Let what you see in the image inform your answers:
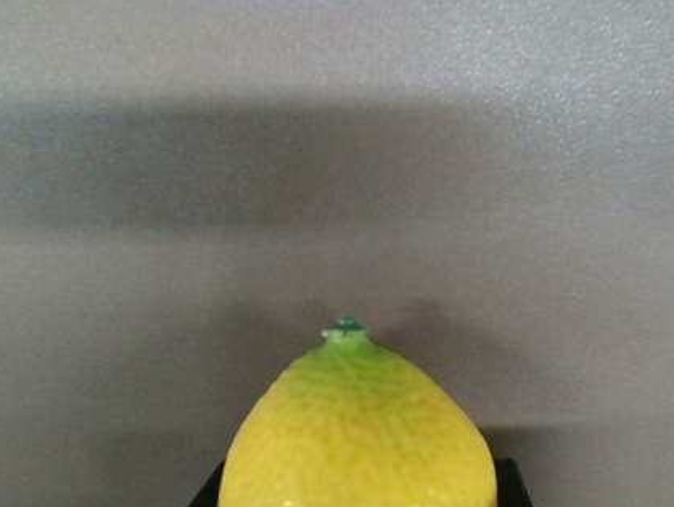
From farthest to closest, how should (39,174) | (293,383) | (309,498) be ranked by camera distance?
1. (39,174)
2. (293,383)
3. (309,498)

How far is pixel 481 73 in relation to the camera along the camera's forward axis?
0.136m

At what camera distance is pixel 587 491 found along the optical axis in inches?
6.17

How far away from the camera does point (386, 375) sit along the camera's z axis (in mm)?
127

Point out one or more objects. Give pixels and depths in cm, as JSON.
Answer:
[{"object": "lemon", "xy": [359, 486], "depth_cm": 10.8}]

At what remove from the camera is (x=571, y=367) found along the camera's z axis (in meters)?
0.149

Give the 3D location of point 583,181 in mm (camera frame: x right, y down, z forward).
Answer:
(57, -17, 139)

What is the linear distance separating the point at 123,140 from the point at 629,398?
138 millimetres

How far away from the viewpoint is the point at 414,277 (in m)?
0.149

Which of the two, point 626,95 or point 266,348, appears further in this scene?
point 266,348

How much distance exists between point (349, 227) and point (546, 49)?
0.060 meters

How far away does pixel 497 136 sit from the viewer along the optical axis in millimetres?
139

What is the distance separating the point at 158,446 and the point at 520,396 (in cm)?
9.5

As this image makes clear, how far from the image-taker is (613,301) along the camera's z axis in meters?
0.144

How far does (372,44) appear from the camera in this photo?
0.138m

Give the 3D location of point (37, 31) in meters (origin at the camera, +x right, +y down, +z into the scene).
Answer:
(-0.066, -0.050, 0.147)

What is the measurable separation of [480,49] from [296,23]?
0.134 ft

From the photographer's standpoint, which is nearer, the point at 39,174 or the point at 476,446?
the point at 476,446
